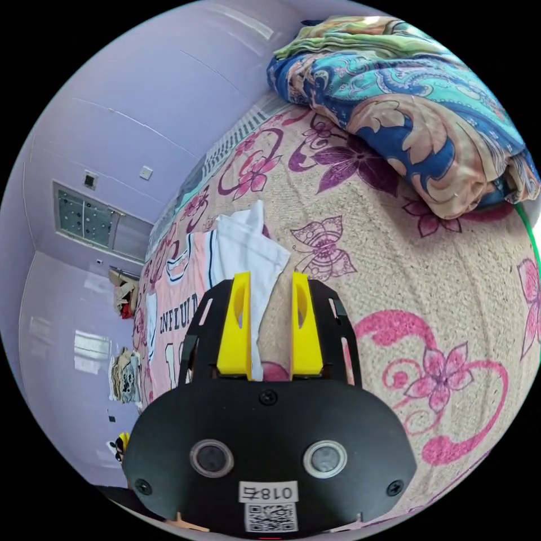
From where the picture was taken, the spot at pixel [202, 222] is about eighteen inches away.
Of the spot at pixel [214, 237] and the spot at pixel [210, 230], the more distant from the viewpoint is the spot at pixel [210, 230].
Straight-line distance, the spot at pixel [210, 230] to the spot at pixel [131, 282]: one hundred nine inches.
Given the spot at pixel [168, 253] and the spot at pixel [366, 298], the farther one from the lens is the spot at pixel [168, 253].
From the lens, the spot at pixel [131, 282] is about eighty inches away.
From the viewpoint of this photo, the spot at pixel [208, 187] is twenty-two inches away.
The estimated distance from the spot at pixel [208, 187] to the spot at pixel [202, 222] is nine inches.
